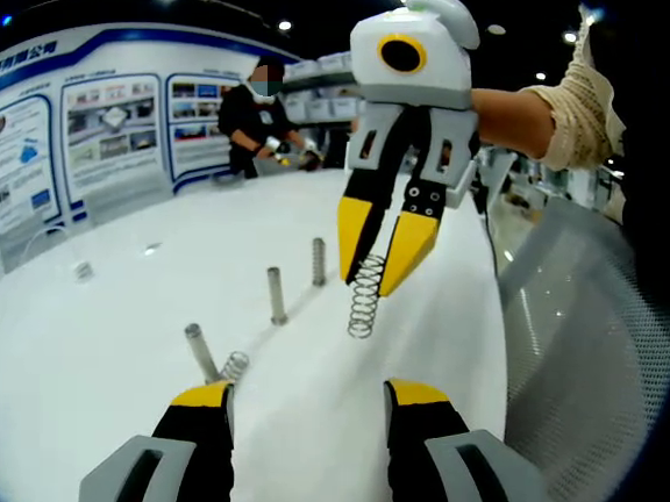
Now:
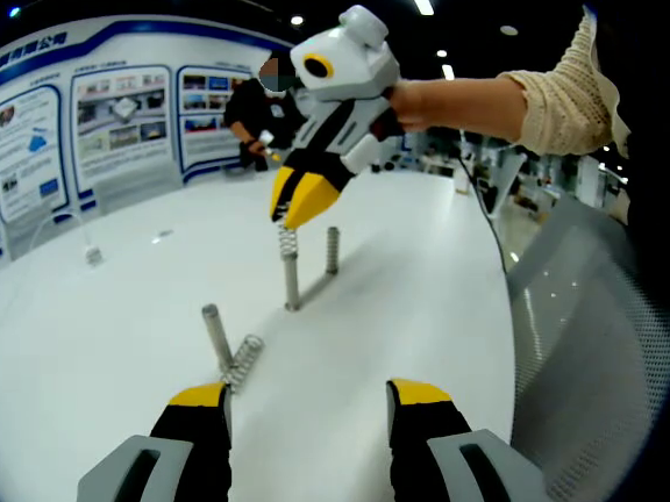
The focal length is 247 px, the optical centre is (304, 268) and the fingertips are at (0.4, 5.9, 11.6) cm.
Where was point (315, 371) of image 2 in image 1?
[301, 385]
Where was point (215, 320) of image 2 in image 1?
[198, 339]
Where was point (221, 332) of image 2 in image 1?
[205, 351]
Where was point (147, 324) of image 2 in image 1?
[135, 340]
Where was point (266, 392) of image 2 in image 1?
[253, 407]
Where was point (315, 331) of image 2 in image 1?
[303, 343]
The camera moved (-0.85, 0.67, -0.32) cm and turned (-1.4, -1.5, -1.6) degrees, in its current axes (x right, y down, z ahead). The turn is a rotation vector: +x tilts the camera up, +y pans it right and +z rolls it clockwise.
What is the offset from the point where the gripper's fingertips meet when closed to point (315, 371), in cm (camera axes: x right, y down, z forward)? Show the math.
In image 1: (301, 385)
Lens distortion: too large to triangulate
Estimated depth ≈ 17.4 cm
Right of the camera ≈ 0.9 cm
Down from the camera ≈ 7.7 cm
Offset = (right, down, depth) − fingertips = (0.9, 7.7, 17.4) − (0.4, 5.9, 11.6) = (0.5, 1.8, 5.8) cm
Between the fingers? no
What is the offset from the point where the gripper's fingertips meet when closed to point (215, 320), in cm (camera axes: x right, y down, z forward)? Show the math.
In image 1: (198, 339)
Lens distortion: too large to triangulate
Estimated depth ≈ 14.9 cm
Right of the camera ≈ -5.7 cm
Down from the camera ≈ 3.3 cm
Offset = (right, down, depth) − fingertips = (-5.7, 3.3, 14.9) − (0.4, 5.9, 11.6) = (-6.1, -2.6, 3.3) cm
Between the fingers? no
